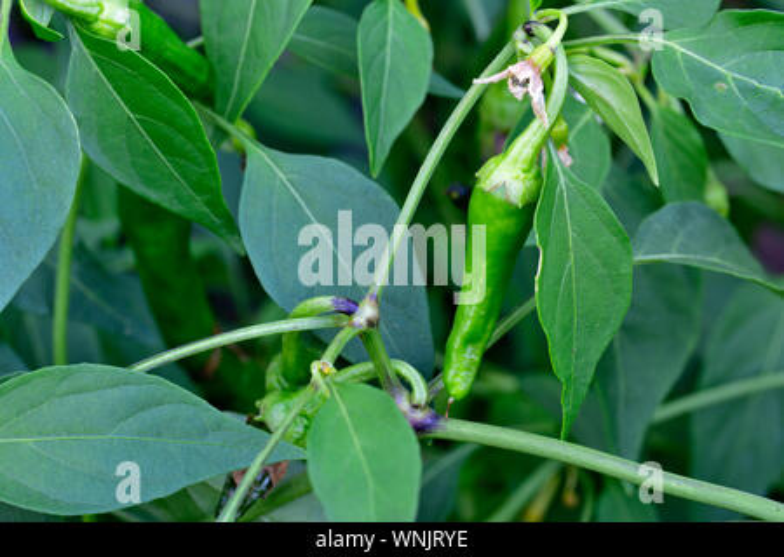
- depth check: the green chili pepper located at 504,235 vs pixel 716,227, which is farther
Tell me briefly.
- Pixel 716,227 is deeper.
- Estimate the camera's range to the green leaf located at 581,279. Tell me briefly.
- Around 39.1 centimeters.
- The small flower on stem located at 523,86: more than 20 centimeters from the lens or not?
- yes
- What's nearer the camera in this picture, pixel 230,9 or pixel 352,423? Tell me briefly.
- It looks like pixel 352,423 is nearer.
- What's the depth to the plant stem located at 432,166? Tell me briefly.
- 40.0 centimeters.
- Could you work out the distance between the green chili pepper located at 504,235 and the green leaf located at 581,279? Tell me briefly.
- Just about 2.9 centimeters.
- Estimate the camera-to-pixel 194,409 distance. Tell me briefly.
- The camera is 38.3 centimeters from pixel 194,409.
